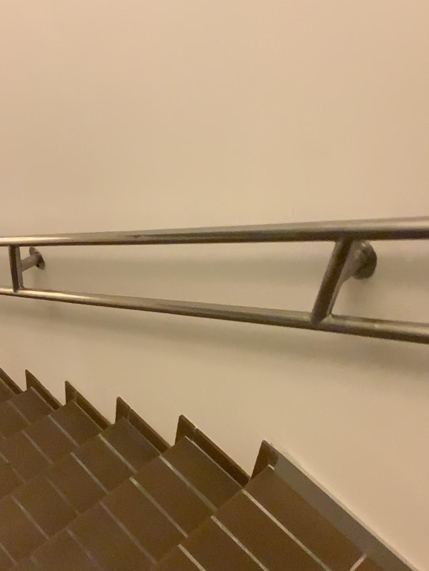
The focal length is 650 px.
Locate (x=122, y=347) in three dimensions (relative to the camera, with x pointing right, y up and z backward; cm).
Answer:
(-28, -19, -196)

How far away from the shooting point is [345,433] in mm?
1374

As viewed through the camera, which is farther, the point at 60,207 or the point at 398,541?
the point at 60,207

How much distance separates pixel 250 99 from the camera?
3.90 feet

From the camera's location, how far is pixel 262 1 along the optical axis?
108cm

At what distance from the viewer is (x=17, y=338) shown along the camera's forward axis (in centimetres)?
256

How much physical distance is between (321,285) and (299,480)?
23.3 inches

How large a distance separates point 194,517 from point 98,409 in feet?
2.35

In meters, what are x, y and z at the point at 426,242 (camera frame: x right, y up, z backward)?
(0.33, 0.07, -1.03)

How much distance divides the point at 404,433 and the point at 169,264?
69cm

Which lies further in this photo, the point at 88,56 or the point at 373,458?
the point at 88,56

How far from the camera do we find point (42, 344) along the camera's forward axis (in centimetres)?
240

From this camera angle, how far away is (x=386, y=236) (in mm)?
1032

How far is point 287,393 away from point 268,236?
395mm

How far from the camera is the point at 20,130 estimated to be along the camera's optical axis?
72.5 inches

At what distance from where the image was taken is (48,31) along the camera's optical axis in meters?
1.54

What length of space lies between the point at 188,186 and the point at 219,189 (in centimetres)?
10

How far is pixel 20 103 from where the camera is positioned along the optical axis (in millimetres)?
1775

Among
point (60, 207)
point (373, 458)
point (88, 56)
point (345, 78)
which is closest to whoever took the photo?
point (345, 78)

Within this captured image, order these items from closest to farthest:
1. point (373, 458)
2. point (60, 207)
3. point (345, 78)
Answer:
point (345, 78) < point (373, 458) < point (60, 207)

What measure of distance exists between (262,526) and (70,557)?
0.49 m

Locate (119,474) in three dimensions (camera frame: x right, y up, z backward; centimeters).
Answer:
(-27, -55, -187)
